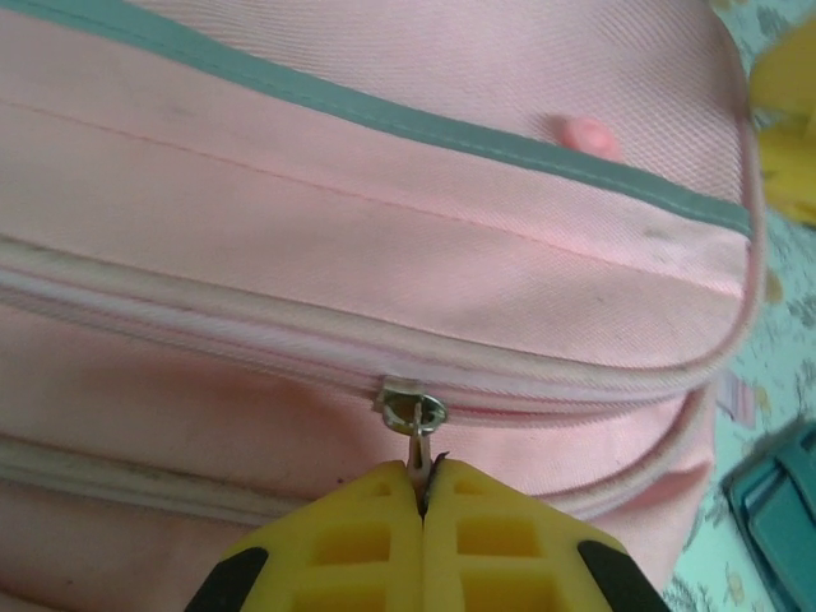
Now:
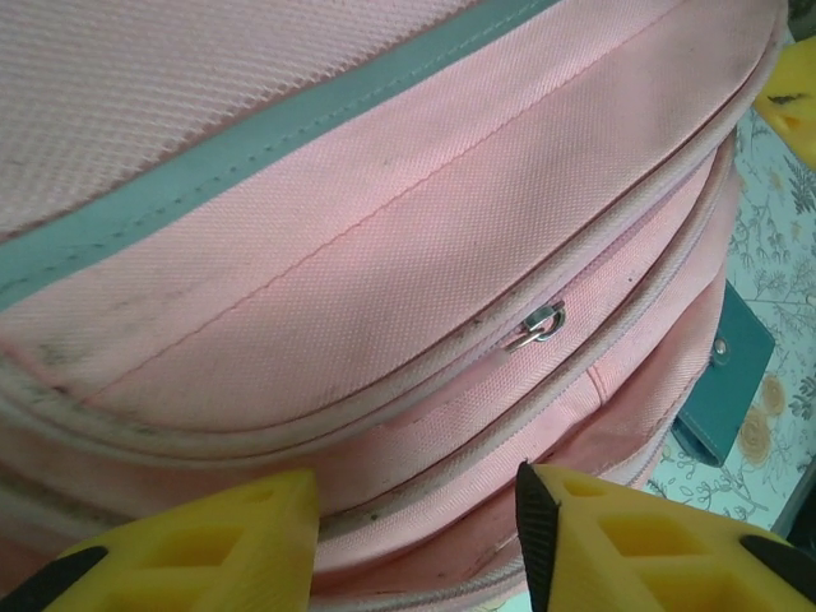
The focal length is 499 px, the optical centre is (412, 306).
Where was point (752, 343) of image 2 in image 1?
out of view
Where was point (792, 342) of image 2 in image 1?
out of view
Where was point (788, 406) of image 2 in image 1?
out of view
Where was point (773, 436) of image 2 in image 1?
out of view
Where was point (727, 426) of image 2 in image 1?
out of view
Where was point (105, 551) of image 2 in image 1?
on the gripper
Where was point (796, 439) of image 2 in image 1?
out of view
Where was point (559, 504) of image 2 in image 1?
on the gripper
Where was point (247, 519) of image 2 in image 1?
on the gripper
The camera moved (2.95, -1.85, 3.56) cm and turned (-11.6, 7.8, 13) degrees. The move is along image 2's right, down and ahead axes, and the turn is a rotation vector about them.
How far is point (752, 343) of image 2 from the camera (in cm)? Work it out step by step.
In image 1: out of view, so can't triangulate
Estimated depth ≈ 30.4 cm
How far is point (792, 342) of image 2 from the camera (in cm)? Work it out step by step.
In image 1: out of view, so can't triangulate
Estimated depth ≈ 36.4 cm
